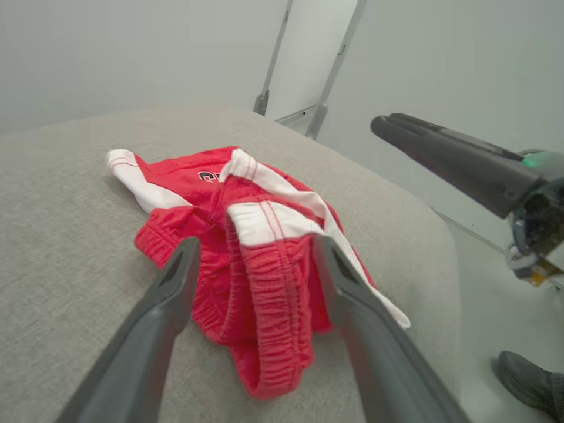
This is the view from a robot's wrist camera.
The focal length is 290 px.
### Given 0.51 m, is pixel [165, 73] nearer the camera than that?
No

### Tell me the distance from the viewpoint to pixel [115, 192]. Roughly is fine. Answer in a sentence.
The estimated depth of pixel [115, 192] from the camera is 0.24 m.

### From the camera, how far is pixel [457, 48]? Roughly is fine. Answer in a sentence.
The camera sees pixel [457, 48] at a depth of 0.82 m.

### If I'm looking through this camera, how far away is pixel [207, 397]? Roughly is fine. Answer in a sentence.
The depth of pixel [207, 397] is 0.15 m.

